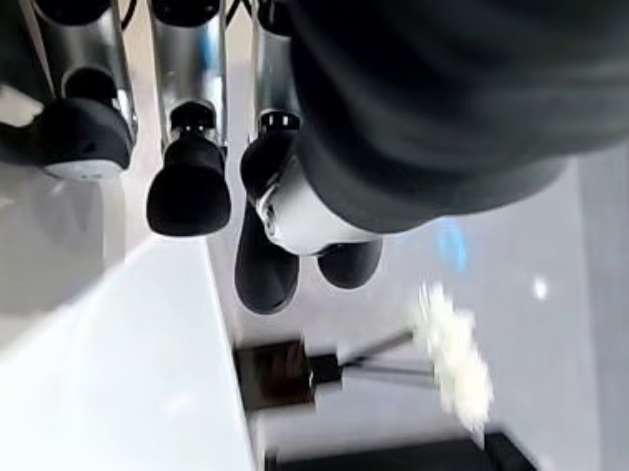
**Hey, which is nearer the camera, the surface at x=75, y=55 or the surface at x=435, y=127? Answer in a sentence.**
It looks like the surface at x=435, y=127 is nearer.

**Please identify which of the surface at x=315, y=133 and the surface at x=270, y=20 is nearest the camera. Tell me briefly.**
The surface at x=315, y=133, by the look of it.

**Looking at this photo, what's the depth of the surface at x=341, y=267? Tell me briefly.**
13.0 centimetres.

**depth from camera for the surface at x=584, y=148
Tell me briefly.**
Depth: 6.6 centimetres.

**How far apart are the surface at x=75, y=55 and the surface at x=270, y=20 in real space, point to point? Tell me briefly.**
Around 4.3 centimetres, point to point.

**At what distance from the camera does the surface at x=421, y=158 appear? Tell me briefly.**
7.1 centimetres from the camera.

